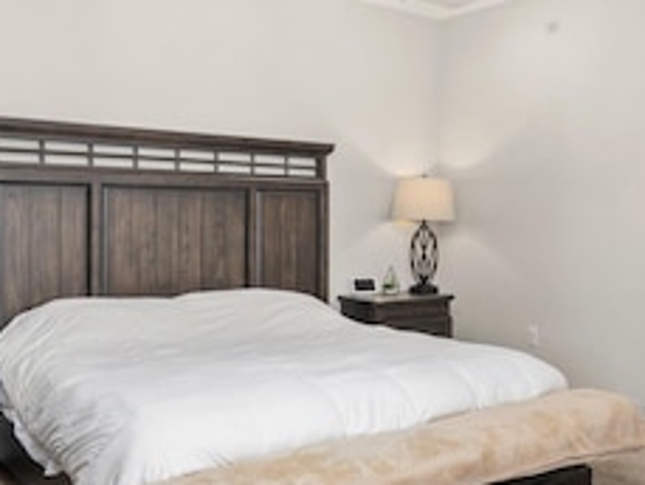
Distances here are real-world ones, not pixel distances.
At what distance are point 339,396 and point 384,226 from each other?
9.72 ft

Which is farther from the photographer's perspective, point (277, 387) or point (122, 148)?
point (122, 148)

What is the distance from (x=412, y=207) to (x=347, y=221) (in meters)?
0.46

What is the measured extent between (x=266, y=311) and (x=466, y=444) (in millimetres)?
1882

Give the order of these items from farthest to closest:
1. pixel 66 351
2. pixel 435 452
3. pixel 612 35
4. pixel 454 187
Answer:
pixel 454 187 > pixel 612 35 > pixel 66 351 > pixel 435 452

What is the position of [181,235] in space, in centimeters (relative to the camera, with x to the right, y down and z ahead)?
(-77, -4, 490)

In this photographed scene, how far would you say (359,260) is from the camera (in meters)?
5.64

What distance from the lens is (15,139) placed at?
452 cm

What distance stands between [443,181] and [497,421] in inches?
107

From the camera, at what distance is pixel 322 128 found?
5.48 metres

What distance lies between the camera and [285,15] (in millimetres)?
5334

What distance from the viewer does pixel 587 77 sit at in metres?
4.79

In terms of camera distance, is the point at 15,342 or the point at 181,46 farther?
the point at 181,46

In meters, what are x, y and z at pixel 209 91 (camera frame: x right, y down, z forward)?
(-0.63, -0.91, 5.09)

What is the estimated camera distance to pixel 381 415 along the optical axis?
9.71ft

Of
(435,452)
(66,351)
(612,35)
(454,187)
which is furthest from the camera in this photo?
(454,187)

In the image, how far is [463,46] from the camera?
5.76 meters

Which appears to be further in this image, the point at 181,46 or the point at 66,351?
the point at 181,46

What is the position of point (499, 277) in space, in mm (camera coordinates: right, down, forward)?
(1247, 243, 5481)

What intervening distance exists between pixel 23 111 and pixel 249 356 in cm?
191

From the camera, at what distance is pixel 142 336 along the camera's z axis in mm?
4021

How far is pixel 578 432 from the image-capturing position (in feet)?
10.2

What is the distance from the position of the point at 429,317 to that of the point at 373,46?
6.30 feet
